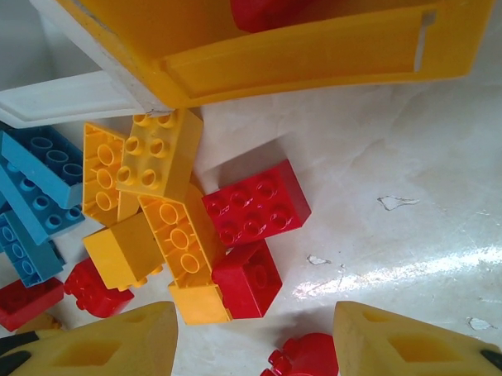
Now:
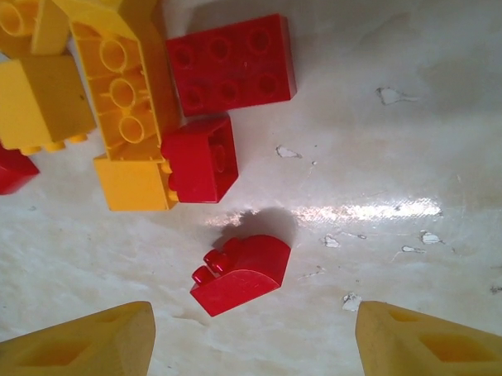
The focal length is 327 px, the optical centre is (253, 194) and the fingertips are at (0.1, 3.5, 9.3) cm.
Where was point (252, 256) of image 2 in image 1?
[306, 358]
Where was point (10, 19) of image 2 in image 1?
[103, 200]
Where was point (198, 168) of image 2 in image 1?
[241, 291]
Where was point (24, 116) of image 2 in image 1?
[117, 266]
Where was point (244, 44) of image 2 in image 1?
[255, 193]
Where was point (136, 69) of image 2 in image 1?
[186, 218]
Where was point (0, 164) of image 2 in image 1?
[107, 297]
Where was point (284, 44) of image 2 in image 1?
[285, 186]
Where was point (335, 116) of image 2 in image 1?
[349, 226]
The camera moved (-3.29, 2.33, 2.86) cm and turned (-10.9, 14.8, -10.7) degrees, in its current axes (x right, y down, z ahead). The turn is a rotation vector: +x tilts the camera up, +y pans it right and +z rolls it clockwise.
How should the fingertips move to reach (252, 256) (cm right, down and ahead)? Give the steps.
Same point in image 1: (306, 358)
Lens distortion: small
With the camera's turn undone = (306, 358) rotated by (10.9, -14.8, 10.7) degrees = (197, 285)
Parallax in x = 197 - 252 = -55 px
Pixels from centre = 197 - 253 = -56 px
Depth = (focal length × move right - pixels from centre × move ahead) / parallax = (327 × (-3.29) - (-56) × 2.86) / (-55) = (-1075.83 - (-160.16)) / (-55) = -915.67 / (-55) = 16.6 cm
Right of the camera = (x - centre x) × depth / focal length = (252 - 253) × 16.6 / 327 = -0.1 cm
Down from the camera = (y - centre y) × depth / focal length = (256 - 194) × 16.6 / 327 = 3.1 cm
Offset = (right, down, depth) - fingertips = (-0.1, 3.1, 16.6) - (0.1, 3.5, 9.3) = (-0.2, -0.4, 7.3) cm
Would closing now pinch that exact spot? no
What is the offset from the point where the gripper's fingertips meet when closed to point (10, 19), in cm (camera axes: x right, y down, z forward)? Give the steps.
Same point in image 1: (103, 200)
Lens distortion: small
With the camera's turn undone = (103, 200) rotated by (10.9, -14.8, 10.7) degrees = (-13, 90)
Parallax in y = 90 - 19 = 71 px
Pixels from centre = 90 - 194 = -104 px
Depth = (focal length × move down - pixels from centre × move ahead) / parallax = (327 × 2.33 - (-104) × 2.86) / 71 = (761.91 - (-297.44)) / 71 = 1059.35 / 71 = 14.9 cm
Right of the camera ≈ -11.2 cm
Down from the camera ≈ -8.1 cm
Offset = (right, down, depth) - fingertips = (-11.2, -8.1, 14.9) - (0.1, 3.5, 9.3) = (-11.3, -11.6, 5.6) cm
Would closing now pinch that exact spot? no
